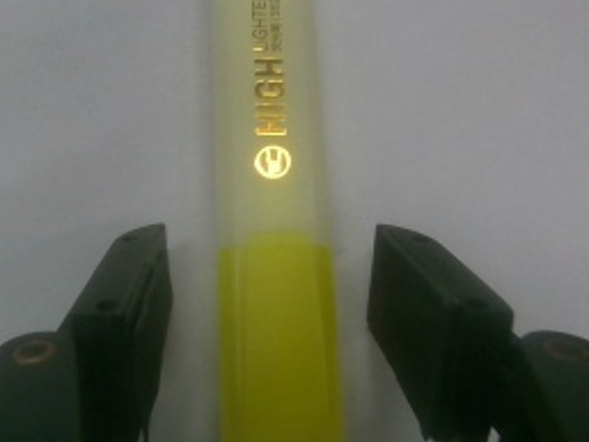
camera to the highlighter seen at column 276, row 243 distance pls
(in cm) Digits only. 11.1
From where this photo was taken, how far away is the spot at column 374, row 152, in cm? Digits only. 12.9
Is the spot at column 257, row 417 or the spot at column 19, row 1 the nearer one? spot at column 257, row 417
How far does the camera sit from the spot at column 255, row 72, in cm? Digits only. 12.2
